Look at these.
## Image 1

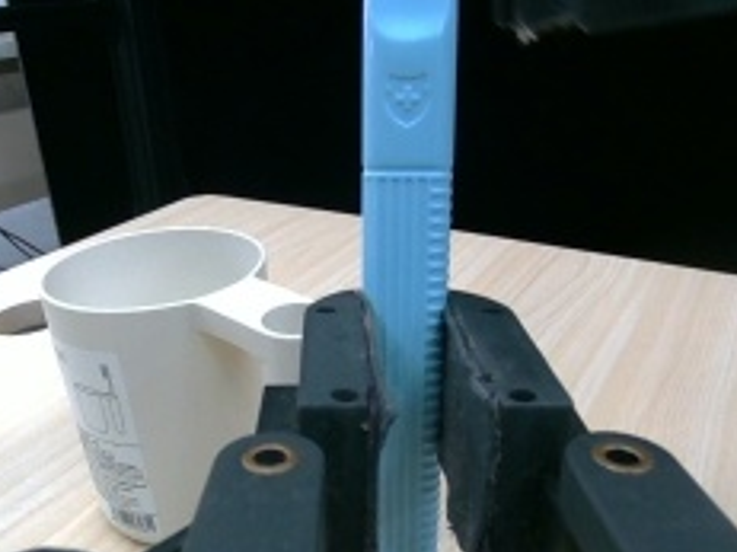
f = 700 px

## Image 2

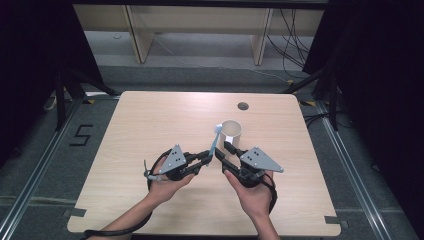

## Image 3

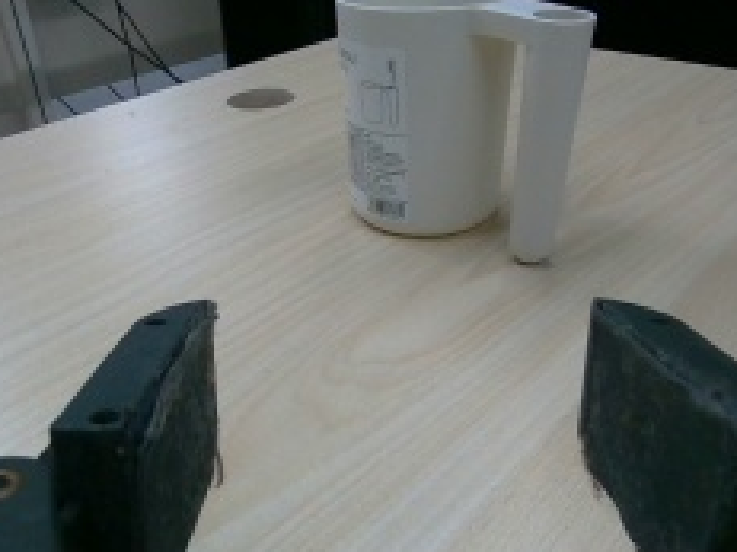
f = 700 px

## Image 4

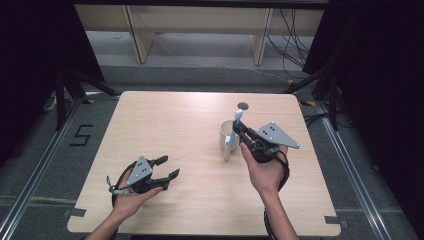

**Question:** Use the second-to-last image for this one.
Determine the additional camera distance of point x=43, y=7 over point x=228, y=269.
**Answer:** Looks like 110.9 centimeters.

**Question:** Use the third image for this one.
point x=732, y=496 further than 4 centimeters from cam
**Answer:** Yes

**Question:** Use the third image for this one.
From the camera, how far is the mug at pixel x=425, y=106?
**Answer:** Close to 27.3 centimeters.

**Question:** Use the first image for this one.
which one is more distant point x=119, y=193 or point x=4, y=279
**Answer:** The more distant is point x=119, y=193.

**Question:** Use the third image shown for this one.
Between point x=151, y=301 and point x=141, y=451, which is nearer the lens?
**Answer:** Point x=141, y=451 is closer to the camera.

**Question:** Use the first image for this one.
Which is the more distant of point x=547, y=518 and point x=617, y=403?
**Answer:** Probably point x=617, y=403.

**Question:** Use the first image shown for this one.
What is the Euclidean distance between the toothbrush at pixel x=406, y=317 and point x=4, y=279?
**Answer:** 45.9 centimeters

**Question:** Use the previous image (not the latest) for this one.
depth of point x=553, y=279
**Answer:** Close to 28.0 centimeters.

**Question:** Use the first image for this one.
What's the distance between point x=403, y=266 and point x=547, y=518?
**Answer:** Roughly 3.3 centimeters in a straight line.

